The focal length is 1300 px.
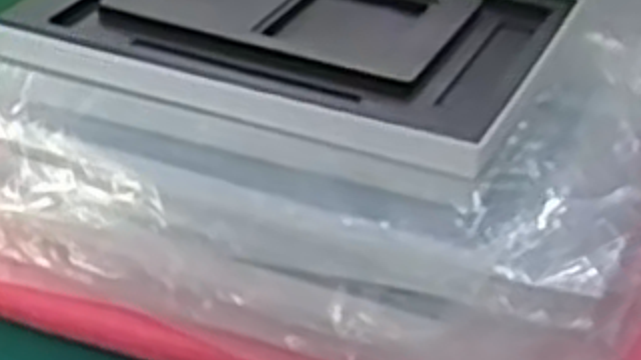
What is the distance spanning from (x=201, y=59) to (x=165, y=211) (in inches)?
3.90

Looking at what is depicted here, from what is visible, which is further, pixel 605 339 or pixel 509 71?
pixel 509 71

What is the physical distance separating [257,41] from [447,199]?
0.531 feet

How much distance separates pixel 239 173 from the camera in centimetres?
71.9

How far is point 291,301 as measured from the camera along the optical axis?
700mm

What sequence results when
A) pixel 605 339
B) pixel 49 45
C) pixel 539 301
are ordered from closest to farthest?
pixel 539 301
pixel 605 339
pixel 49 45

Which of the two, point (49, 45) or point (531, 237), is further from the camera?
point (49, 45)

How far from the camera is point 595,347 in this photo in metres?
0.687

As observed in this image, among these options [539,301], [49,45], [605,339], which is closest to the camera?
[539,301]

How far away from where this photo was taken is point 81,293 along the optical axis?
75.3 centimetres

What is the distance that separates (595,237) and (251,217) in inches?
7.10

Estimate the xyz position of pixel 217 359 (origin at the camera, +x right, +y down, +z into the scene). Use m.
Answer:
(-0.058, 0.101, 0.725)

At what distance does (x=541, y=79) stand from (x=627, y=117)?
0.059 meters

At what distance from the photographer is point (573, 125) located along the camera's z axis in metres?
0.772

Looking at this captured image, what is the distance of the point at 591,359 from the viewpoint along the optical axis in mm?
677

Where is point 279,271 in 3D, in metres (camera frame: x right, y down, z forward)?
(-0.022, 0.049, 0.702)

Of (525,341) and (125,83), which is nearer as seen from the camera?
(525,341)

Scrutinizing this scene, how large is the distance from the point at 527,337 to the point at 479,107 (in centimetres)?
15.2

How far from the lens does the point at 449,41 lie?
0.824 meters

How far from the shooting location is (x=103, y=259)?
74.8 cm

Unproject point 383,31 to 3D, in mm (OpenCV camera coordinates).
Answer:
(40, -95, 851)

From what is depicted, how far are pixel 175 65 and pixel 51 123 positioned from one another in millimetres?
81

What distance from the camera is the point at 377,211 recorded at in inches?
27.23
